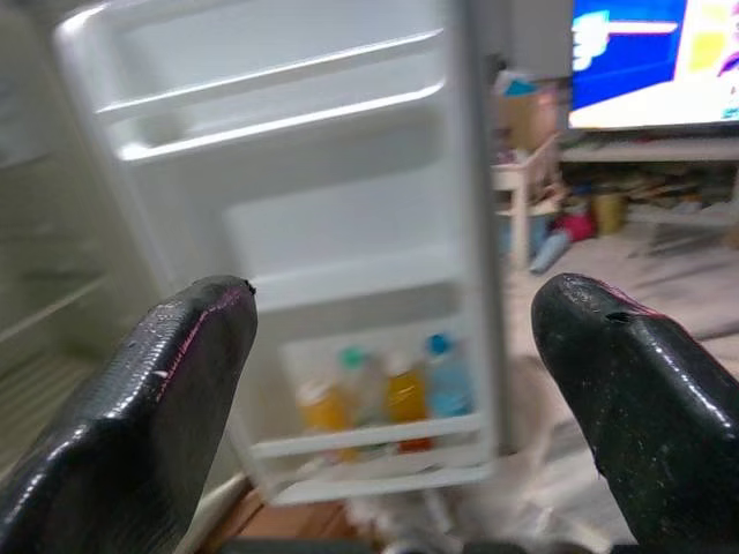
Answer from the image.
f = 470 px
The camera sees the spot at (307,339) at a depth of 65.0 cm.
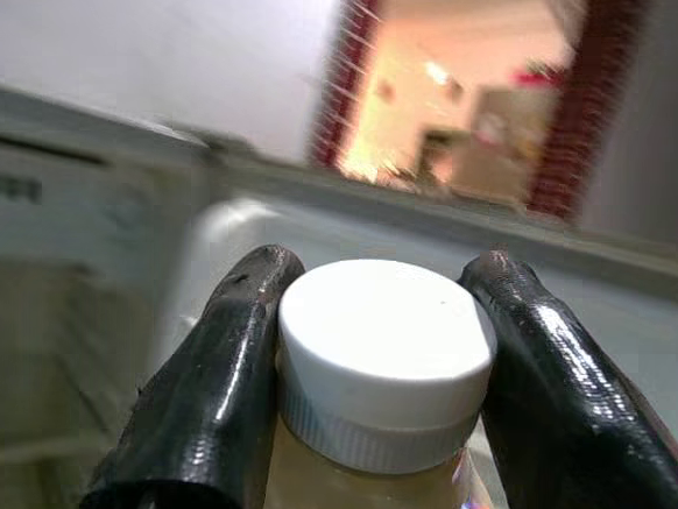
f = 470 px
The camera sees the bottle at (381,359) at a depth of 6.7 cm.
